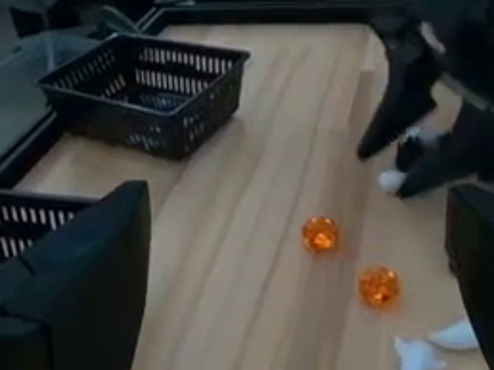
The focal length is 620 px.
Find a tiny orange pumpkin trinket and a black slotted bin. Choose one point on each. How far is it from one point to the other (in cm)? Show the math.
Tiny orange pumpkin trinket: at (320, 231), depth: about 39.1 cm
Black slotted bin: at (150, 91), depth: about 59.6 cm
Offset in the image plane: about 17.5 cm
Depth offset = 59.6 - 39.1 = 20.5 cm
Straight-line distance = sqrt(offset in the image plane^2 + depth offset^2) = sqrt(17.5^2 + 20.5^2) = 27.0 cm
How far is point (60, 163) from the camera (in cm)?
50.7
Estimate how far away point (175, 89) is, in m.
0.578
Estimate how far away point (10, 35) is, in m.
3.176
